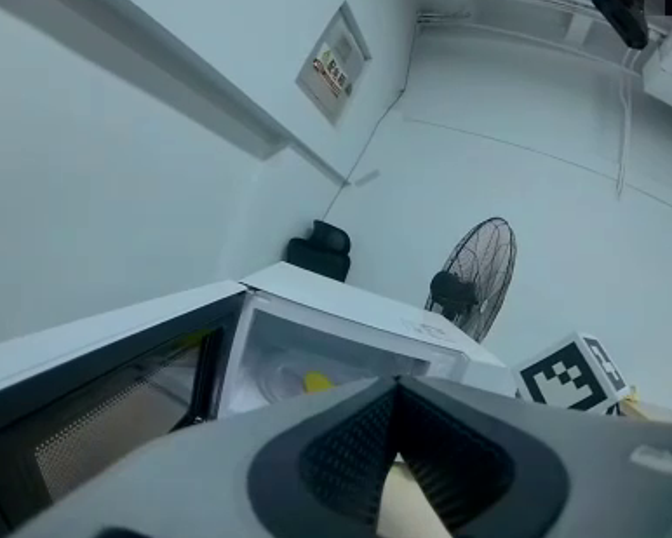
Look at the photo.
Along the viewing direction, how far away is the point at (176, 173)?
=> 97.3 cm
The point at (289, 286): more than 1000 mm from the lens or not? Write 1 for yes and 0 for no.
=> 0
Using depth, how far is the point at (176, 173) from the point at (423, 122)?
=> 162.8 cm
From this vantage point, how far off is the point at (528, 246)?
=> 136.9 cm
